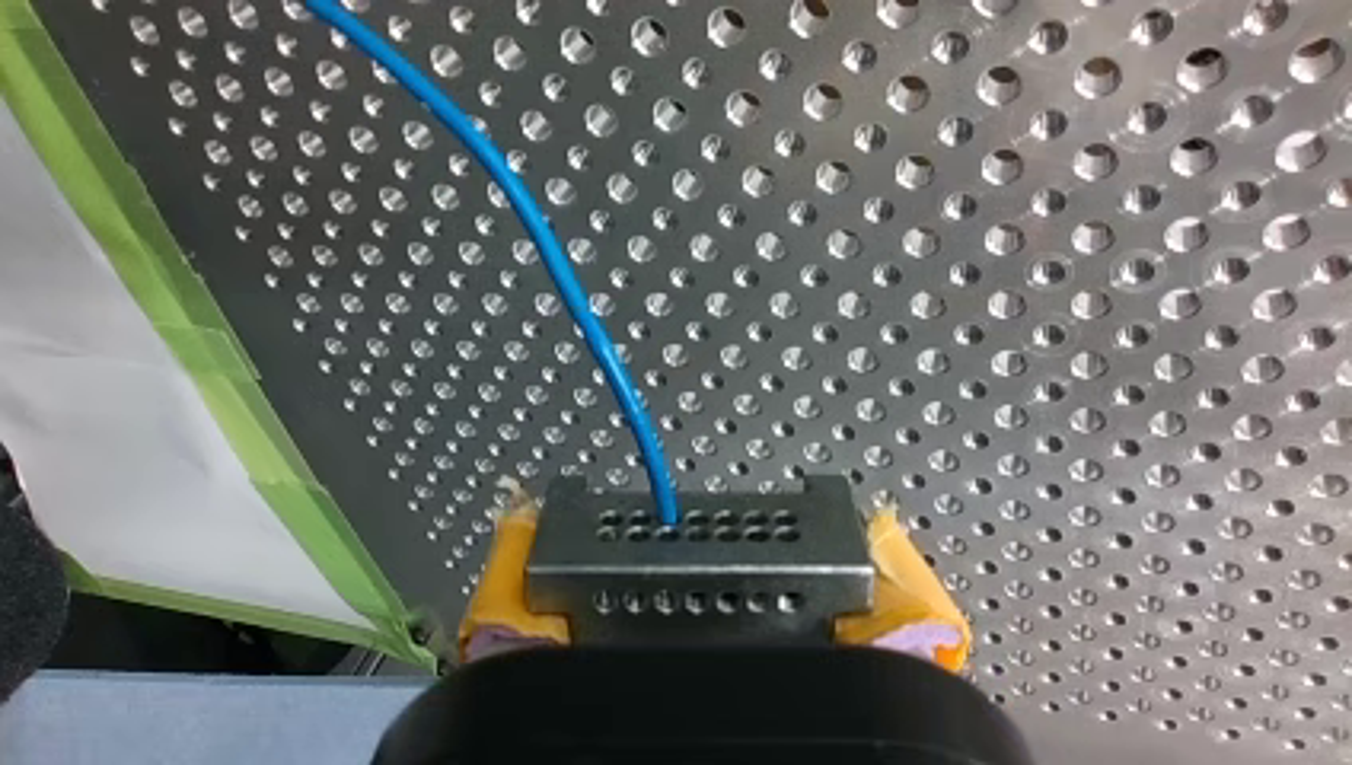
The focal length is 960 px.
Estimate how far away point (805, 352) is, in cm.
29.0
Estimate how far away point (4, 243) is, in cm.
40.3
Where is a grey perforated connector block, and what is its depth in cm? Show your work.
Pixel: (738, 578)
Endpoints: (530, 562), (868, 562)
Size in the image = 868 − 530 = 338 px
Physical size ≈ 4.3 cm
Distance from the camera = focal length × physical size / size in the image = 960 × 4.3 / 338 = 12.2 cm
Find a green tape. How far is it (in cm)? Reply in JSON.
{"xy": [97, 176], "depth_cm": 34.0}
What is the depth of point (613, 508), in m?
0.133
